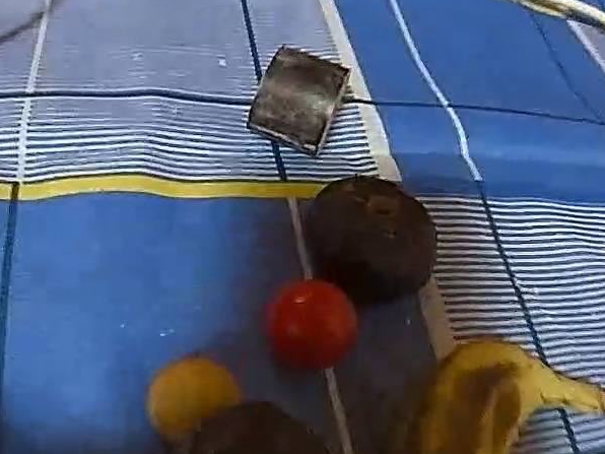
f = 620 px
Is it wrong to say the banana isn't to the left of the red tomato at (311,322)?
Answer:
No
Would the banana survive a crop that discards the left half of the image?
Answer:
Yes
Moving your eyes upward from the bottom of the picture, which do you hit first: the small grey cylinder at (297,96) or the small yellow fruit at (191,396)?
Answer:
The small yellow fruit
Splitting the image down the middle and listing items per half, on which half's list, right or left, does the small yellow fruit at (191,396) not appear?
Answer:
Right
